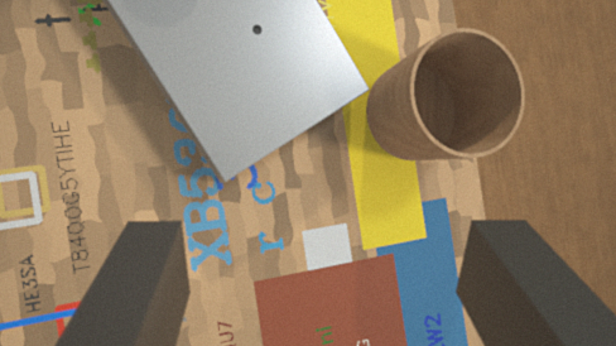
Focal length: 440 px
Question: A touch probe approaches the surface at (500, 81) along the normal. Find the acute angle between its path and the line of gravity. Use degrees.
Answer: 88

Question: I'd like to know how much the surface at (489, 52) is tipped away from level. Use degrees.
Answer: 89

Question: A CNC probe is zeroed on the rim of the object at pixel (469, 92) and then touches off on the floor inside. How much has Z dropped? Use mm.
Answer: 51

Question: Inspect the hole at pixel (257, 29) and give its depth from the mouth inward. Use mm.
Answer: 5

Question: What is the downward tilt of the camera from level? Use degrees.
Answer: 73

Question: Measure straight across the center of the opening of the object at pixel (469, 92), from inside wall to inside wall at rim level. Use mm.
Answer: 59

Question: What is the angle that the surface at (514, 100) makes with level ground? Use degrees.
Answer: 88

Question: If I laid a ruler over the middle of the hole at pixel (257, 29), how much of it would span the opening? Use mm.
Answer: 5

